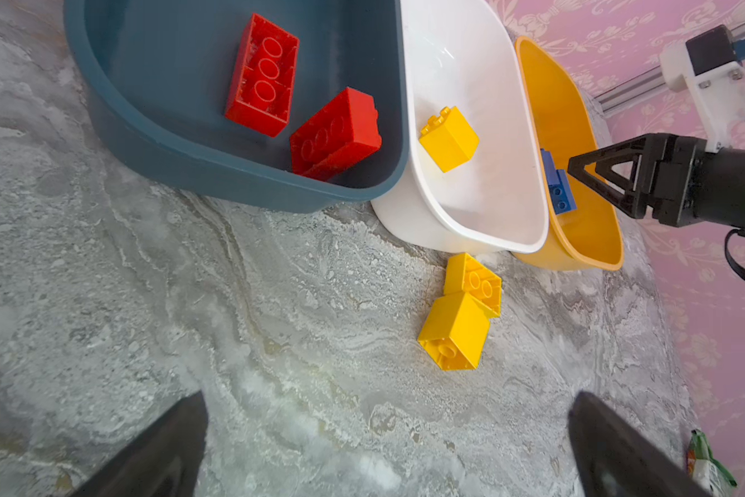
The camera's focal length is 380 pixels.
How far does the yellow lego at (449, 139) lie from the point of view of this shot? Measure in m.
about 0.325m

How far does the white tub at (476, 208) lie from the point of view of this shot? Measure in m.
about 0.364m

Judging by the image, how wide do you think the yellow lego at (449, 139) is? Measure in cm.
about 4.4cm

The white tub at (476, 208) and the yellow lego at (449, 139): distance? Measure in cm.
about 7.6cm

